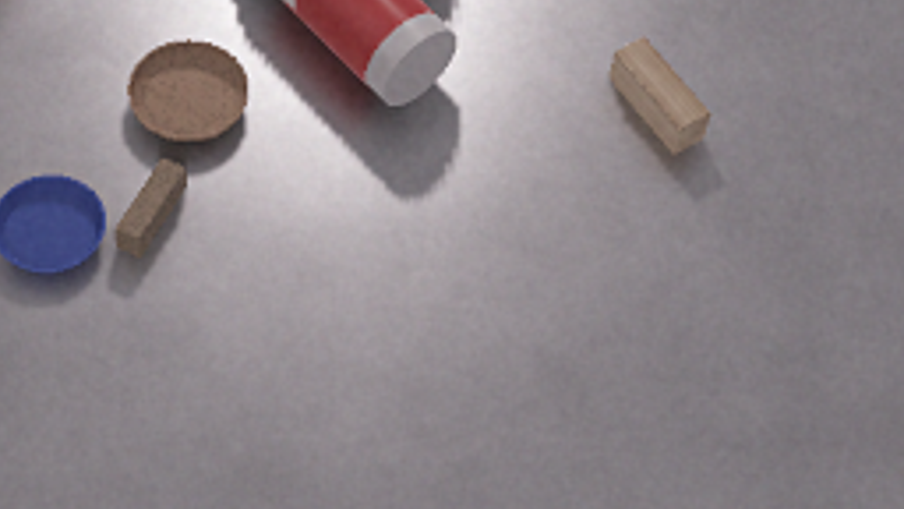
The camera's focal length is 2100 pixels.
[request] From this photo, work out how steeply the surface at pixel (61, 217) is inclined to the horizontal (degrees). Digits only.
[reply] 1
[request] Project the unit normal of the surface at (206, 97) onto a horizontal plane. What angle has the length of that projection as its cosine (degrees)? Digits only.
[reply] 90
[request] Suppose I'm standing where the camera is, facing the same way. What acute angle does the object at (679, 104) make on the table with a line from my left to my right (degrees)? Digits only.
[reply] 56
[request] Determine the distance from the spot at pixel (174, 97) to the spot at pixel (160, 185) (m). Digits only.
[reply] 0.070
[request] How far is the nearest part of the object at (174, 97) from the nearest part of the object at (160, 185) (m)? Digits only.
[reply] 0.017
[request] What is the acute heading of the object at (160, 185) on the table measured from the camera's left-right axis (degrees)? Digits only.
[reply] 65
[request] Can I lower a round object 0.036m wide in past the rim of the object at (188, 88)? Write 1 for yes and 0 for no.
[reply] 1
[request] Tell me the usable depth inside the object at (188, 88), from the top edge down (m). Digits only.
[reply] 0.011
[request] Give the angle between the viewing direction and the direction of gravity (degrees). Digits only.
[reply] 31
